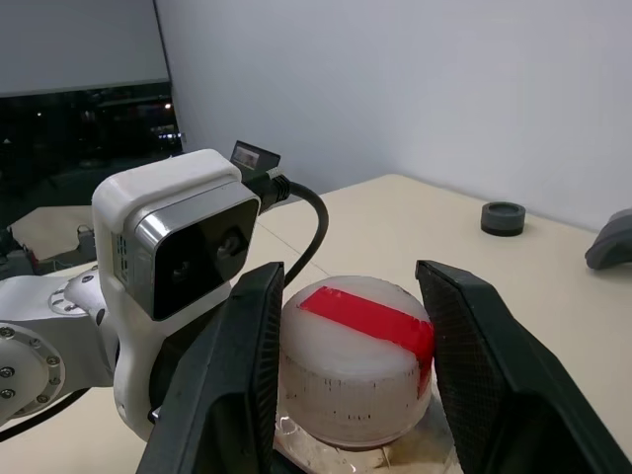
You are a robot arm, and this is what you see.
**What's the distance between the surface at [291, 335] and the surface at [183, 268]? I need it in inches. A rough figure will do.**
About 2 inches apart.

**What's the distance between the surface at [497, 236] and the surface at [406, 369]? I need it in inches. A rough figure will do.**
About 21 inches apart.

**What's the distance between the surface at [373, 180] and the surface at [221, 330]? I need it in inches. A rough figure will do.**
About 30 inches apart.

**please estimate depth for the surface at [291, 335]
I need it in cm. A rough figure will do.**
That's 9 centimeters.

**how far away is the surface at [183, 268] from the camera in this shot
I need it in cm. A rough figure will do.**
Estimated at 12 centimeters.

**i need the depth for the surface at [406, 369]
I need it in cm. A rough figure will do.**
8 centimeters from the camera.

